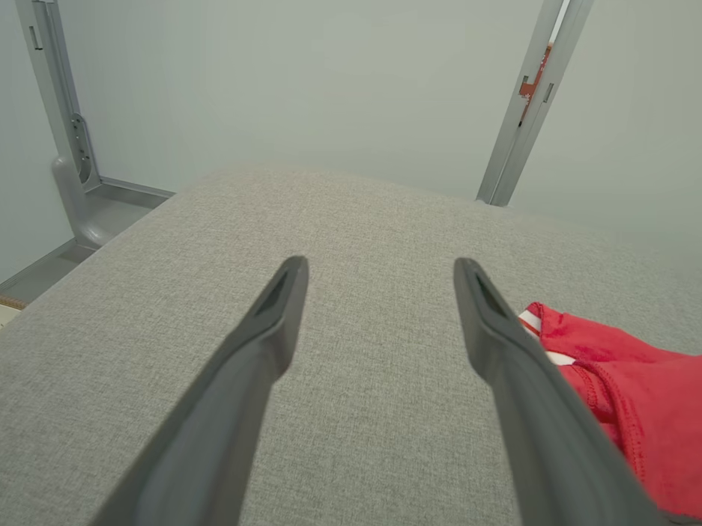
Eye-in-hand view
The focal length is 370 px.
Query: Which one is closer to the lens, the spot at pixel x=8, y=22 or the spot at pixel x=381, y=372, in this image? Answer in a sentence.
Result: That's the spot at pixel x=381, y=372.
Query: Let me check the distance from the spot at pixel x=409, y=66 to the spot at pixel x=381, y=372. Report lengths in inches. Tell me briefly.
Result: 24.8 inches
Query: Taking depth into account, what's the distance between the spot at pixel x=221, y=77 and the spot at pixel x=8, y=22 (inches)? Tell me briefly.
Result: Around 13.5 inches, point to point.
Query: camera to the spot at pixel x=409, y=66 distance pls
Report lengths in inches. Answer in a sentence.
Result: It's 26.6 inches away.
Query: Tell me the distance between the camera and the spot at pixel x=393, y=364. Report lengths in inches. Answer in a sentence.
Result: Its depth is about 10.0 inches.
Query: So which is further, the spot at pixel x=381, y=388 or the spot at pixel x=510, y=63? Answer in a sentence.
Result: I'd go with the spot at pixel x=510, y=63.
